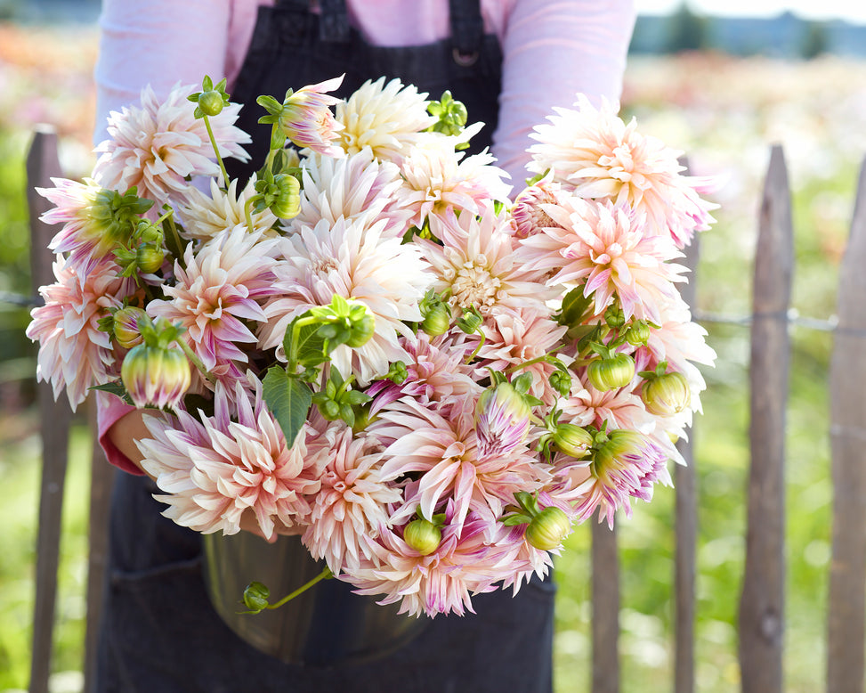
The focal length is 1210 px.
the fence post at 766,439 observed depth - 1.492 m.
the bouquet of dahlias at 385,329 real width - 0.403 m.
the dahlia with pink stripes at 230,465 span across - 0.114 m.
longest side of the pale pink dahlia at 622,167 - 0.124 m.
